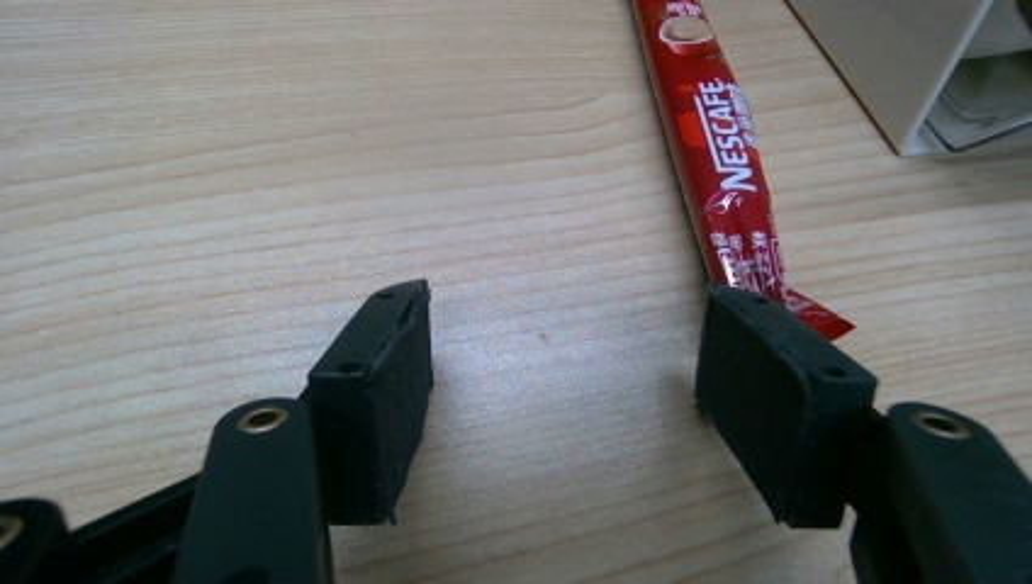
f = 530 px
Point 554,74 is 0.0 centimeters above the table.
